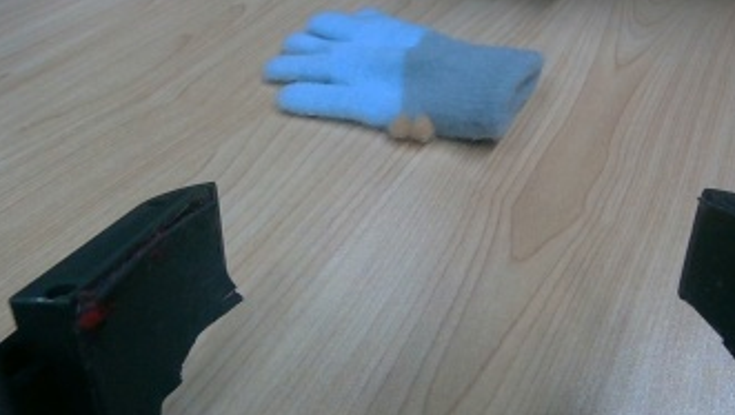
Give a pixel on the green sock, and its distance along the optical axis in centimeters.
I don't see a green sock.

